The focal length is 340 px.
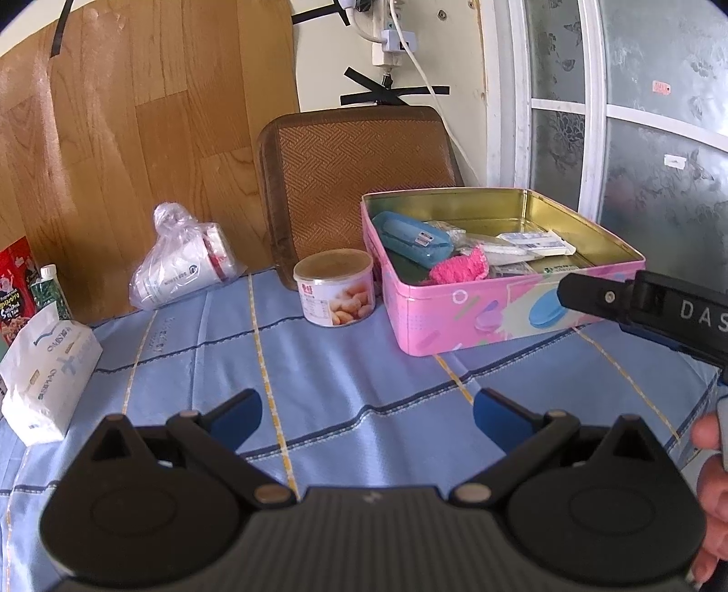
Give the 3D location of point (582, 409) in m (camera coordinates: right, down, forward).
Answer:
(0.171, 0.079, 0.229)

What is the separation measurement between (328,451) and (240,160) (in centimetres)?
46.8

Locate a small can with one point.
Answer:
(335, 287)

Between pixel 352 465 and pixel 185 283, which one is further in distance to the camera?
pixel 185 283

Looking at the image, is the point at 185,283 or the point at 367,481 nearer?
the point at 367,481

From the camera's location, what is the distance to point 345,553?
0.04 m

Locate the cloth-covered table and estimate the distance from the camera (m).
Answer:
(364,392), 0.269 m

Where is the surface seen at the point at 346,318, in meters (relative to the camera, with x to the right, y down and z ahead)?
(-0.026, 0.007, 0.346)

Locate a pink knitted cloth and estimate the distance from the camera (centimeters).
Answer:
[460, 269], 32.6 centimeters

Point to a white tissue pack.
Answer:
(48, 374)

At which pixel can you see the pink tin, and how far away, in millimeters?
(478, 314), 283 millimeters

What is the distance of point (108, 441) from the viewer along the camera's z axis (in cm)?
6.6

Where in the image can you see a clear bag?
(182,264)

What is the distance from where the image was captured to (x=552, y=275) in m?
0.27

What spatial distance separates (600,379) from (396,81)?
1.895 ft

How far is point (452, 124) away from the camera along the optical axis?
0.61 m

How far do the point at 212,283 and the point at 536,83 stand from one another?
72.4cm

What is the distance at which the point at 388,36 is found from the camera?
0.41 meters

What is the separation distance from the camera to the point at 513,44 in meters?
0.51

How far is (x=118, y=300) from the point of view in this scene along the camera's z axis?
47.4cm

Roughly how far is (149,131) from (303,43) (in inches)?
11.33

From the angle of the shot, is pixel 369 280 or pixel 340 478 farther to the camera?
pixel 369 280

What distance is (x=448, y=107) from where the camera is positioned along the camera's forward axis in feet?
1.93
